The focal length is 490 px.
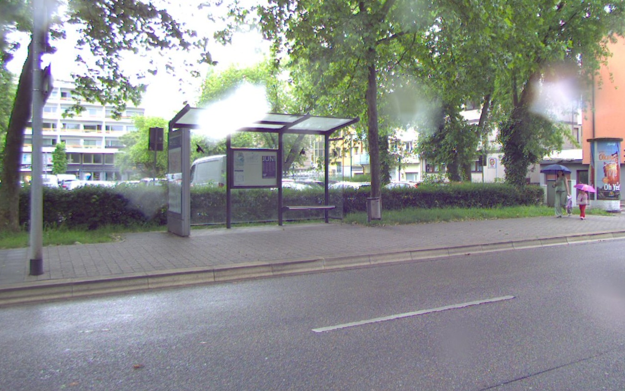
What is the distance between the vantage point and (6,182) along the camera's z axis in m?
11.0

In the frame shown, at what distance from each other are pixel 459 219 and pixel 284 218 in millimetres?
5061

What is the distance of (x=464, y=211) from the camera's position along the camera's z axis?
15682 millimetres

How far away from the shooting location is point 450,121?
88.9 feet

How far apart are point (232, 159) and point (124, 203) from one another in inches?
125

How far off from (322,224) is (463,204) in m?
8.79

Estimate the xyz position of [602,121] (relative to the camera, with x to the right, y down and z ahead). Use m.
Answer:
(20.46, -5.00, 33.96)

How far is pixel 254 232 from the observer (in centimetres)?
1110

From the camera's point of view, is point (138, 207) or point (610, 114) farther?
point (610, 114)

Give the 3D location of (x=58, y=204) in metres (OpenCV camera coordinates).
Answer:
(-6.38, 0.20, 12.50)

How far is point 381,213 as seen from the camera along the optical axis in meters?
14.3

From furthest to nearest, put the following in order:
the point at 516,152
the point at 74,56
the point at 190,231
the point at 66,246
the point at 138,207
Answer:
the point at 516,152 → the point at 74,56 → the point at 138,207 → the point at 190,231 → the point at 66,246

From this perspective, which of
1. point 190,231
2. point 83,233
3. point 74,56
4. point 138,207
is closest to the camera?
point 83,233

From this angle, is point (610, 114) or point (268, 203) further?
point (610, 114)

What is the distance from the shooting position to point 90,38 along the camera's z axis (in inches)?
583

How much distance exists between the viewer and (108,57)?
15081 mm

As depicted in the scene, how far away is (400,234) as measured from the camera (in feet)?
36.8

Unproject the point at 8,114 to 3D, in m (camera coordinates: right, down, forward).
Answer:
(-6.84, -1.76, 11.10)

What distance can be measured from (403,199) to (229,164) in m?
7.96

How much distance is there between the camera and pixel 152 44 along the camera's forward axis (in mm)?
11671

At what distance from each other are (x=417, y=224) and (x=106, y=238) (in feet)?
24.6

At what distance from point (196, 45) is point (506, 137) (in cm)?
1408

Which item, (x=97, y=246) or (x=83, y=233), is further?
(x=83, y=233)
